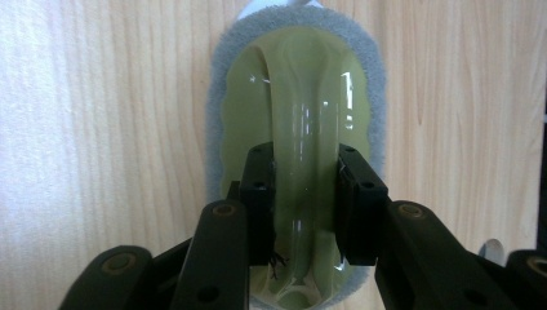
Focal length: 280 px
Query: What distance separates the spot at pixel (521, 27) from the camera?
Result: 268 mm.
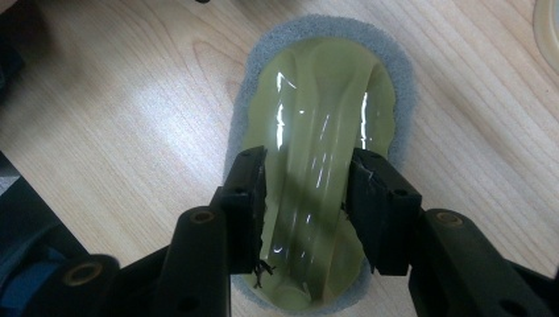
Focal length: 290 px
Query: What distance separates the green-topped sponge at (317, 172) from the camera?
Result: 87 mm.
